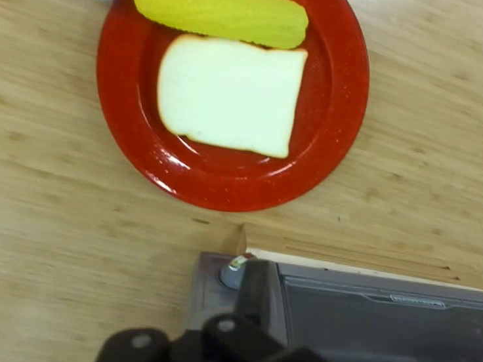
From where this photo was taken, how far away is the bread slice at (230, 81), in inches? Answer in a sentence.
In this image, the depth of the bread slice at (230, 81) is roughly 17.9 inches.
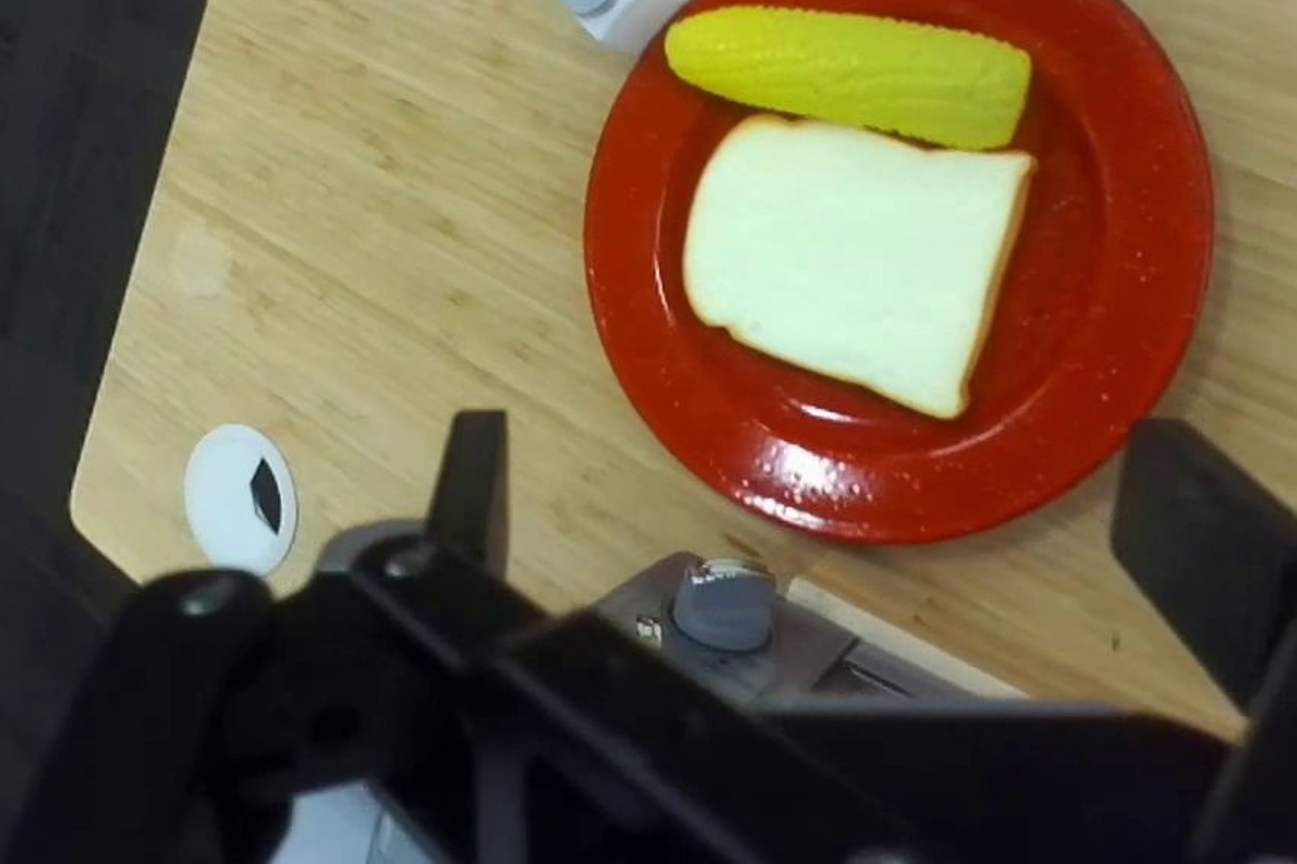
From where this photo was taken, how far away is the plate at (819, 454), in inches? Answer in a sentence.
In this image, the depth of the plate at (819, 454) is roughly 19.1 inches.
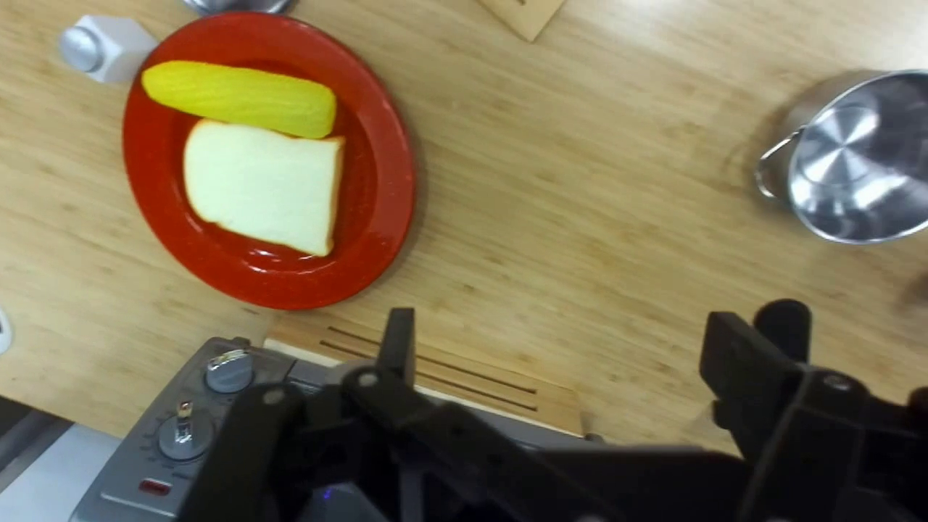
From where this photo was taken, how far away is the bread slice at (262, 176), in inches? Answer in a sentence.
In this image, the depth of the bread slice at (262, 176) is roughly 17.9 inches.
